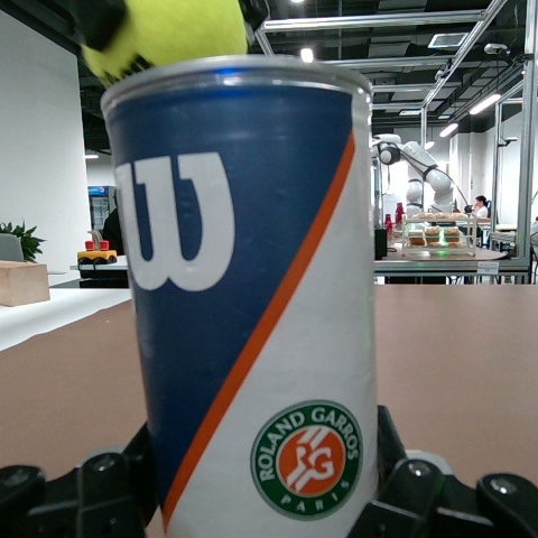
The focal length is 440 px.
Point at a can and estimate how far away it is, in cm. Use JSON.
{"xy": [241, 151], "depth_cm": 8.2}
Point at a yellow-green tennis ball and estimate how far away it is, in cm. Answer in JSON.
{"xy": [160, 33], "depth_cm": 10.8}
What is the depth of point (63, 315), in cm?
89.6
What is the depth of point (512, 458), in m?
0.336
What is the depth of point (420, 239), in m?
1.972
